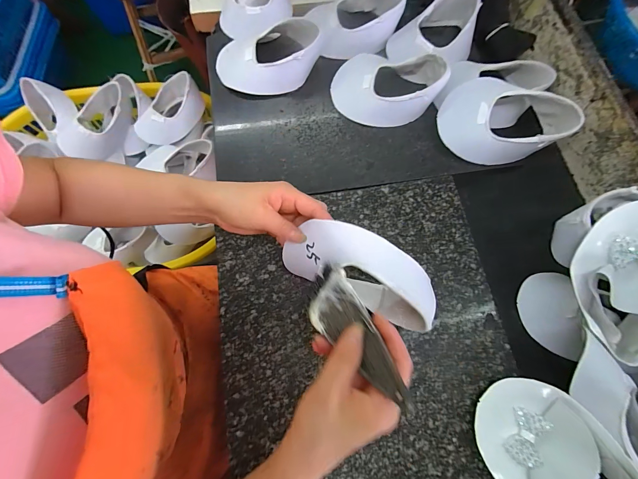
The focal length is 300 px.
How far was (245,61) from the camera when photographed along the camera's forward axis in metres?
0.466

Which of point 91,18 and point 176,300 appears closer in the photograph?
point 176,300

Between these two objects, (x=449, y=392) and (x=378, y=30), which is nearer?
(x=449, y=392)

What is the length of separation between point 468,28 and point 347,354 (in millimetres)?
527

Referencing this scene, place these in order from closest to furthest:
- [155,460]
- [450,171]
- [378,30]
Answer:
[155,460]
[450,171]
[378,30]

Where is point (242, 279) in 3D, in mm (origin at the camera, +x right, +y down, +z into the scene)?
(-98, 52, 383)

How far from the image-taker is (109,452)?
0.184 meters

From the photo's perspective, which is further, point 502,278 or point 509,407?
point 502,278

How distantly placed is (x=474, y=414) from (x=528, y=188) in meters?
0.324

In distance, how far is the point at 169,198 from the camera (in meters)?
0.327

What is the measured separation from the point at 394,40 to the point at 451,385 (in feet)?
1.720

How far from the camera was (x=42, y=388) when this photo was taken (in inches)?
7.06

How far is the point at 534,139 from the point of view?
0.399m

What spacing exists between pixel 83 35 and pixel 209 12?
1.241 meters

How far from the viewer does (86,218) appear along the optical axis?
33.8 cm

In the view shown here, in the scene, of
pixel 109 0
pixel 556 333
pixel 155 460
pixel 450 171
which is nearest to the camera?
pixel 155 460

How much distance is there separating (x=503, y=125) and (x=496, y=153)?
0.221 ft

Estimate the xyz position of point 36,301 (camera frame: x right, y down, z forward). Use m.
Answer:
(-0.180, 0.039, 0.189)

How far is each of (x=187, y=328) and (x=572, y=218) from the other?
19.70 inches

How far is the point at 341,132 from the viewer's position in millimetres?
459

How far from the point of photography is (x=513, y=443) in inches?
12.64

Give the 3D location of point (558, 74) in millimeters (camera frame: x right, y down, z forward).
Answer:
(359, -247, 446)

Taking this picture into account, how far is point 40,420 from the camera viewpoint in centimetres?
17.2
